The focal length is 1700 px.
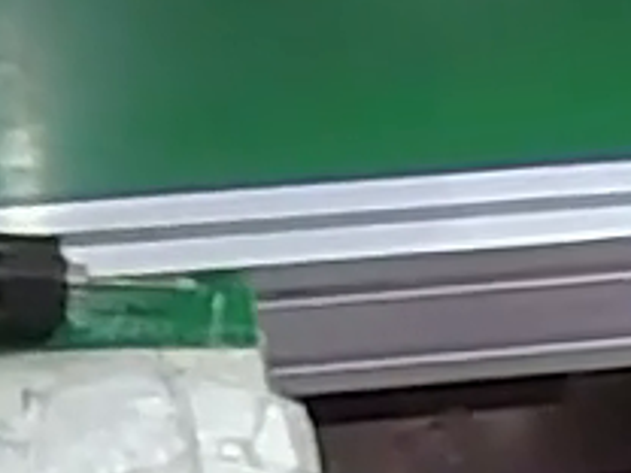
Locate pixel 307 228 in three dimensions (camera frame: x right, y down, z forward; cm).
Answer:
(-0.3, -0.3, 64.7)

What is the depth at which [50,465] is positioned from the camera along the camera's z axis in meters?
0.552

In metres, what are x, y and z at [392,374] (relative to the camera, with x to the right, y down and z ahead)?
(0.031, 0.056, 0.691)

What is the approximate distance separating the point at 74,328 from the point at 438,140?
68.9 cm

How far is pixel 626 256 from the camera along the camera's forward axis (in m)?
0.669

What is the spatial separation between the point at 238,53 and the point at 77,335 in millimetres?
342

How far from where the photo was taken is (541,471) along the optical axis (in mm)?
1327

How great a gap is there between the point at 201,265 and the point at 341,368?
82 millimetres

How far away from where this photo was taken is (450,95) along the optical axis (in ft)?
4.216

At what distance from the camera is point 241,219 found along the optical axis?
64.9 cm

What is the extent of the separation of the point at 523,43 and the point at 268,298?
717 mm

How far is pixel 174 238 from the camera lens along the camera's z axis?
0.637 meters

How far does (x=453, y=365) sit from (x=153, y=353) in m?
0.154

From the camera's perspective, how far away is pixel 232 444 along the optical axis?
1.851ft

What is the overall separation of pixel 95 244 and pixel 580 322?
0.201 metres

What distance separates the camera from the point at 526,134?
1.380 meters

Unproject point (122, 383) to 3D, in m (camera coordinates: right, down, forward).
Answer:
(-0.066, 0.050, 0.581)

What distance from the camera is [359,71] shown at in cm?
102.9
